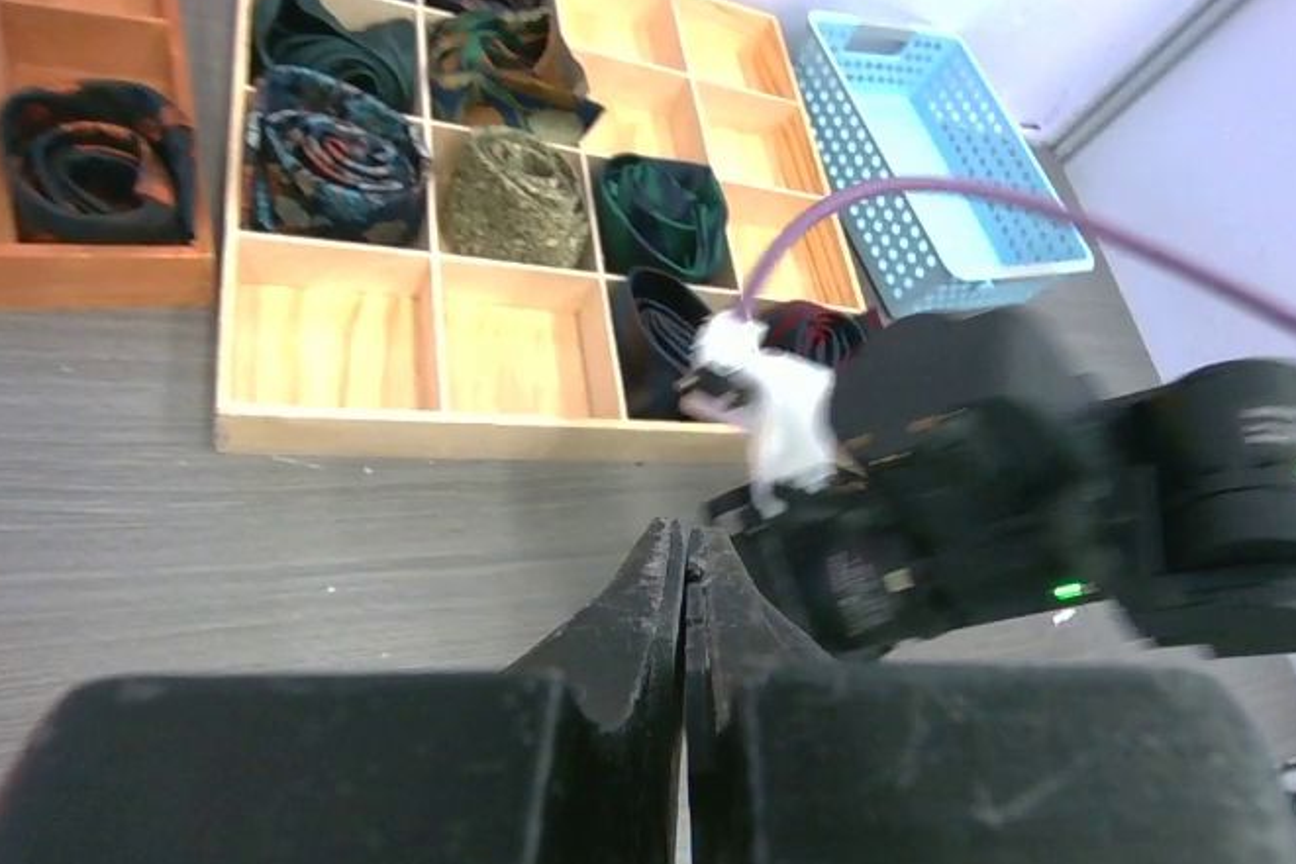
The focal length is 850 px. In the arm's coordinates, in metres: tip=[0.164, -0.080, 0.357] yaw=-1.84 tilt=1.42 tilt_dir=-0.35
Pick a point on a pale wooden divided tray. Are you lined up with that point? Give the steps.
Pale wooden divided tray: pixel (422, 351)
Where the gripper would land if it went straight down: (387, 796)
Offset right in the image ≈ -0.026 m (measured in the arm's xy plane; from this camera angle, the point appears right of the landing spot)
Offset up in the image ≈ 0.248 m
Image right, in the arm's axes = (cos(yaw), sin(yaw)) = (cos(-1.84), sin(-1.84)) = (-0.266, -0.964)
Image up, in the arm's axes = (-sin(yaw), cos(yaw)) = (0.964, -0.266)
Move = offset right × image right + offset up × image up = -0.026 × (-0.266, -0.964) + 0.248 × (0.964, -0.266) = (0.246, -0.041) m
New position = tip + move = (0.164, -0.080) + (0.246, -0.041) = (0.410, -0.121) m
Distance to move = √(0.246² + (-0.041)²) = 0.249 m
Lined up (within 0.02 m)? 0.249 ≥ 0.02, so no
